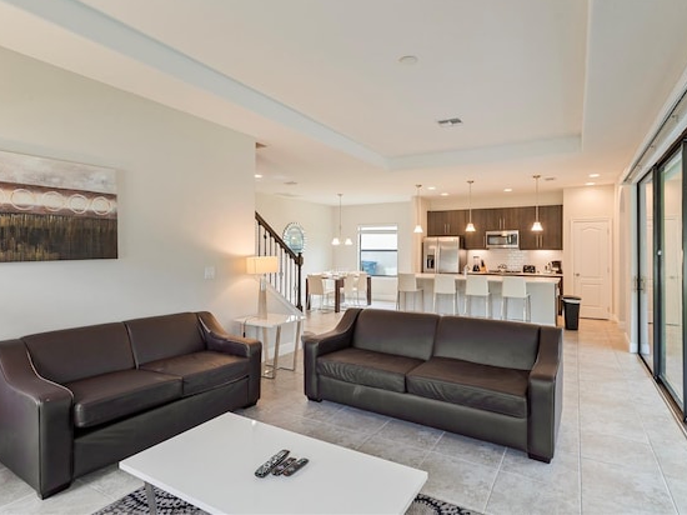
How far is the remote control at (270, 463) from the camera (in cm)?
197.6
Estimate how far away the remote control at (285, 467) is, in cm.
196.6
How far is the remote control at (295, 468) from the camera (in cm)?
197.1
